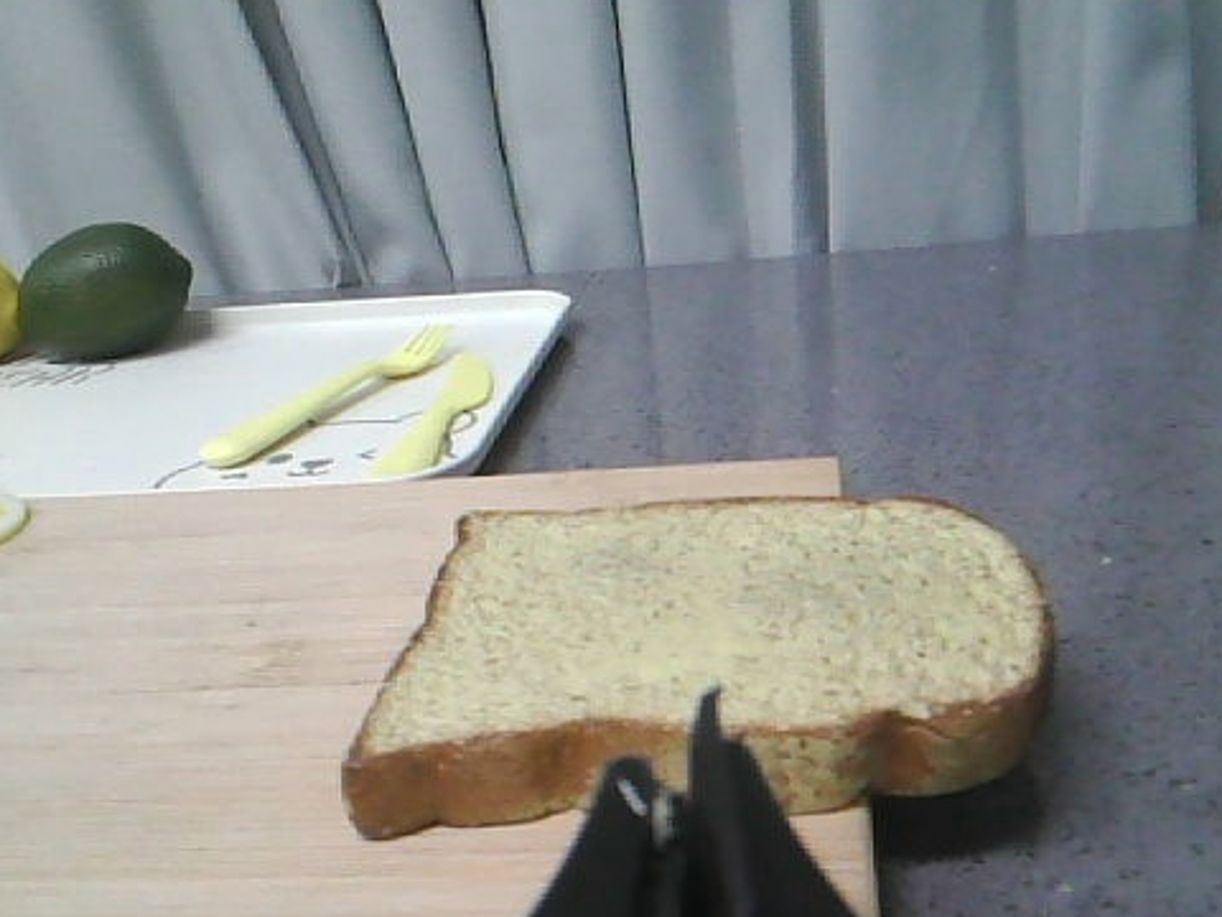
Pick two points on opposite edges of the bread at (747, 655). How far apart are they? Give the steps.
Real span ≈ 13.8 cm
Edges: (388, 677), (1049, 638)
Apparent span = √((1049 - 388)² + (677 - 638)²) = 662 px
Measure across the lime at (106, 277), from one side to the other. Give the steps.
Real span ≈ 6.7 cm
Edges: (106, 222), (106, 357)
Apparent span = 357 - 222 = 135 px
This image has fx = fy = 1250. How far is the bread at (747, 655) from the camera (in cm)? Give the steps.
Distance = focal length · real span / apparent span = 1250 · 13.8 / 662 = 26.1 cm
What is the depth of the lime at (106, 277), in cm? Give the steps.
Distance = focal length · real span / apparent span = 1250 · 6.7 / 135 = 62.0 cm
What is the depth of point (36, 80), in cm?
74.7
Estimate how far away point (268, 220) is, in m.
0.77
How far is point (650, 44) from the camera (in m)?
0.71
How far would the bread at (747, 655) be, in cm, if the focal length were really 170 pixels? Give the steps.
Distance = focal length · real span / apparent span = 170 · 13.8 / 662 = 3.5 cm
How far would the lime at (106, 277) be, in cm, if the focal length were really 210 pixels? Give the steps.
Distance = focal length · real span / apparent span = 210 · 6.7 / 135 = 10.4 cm
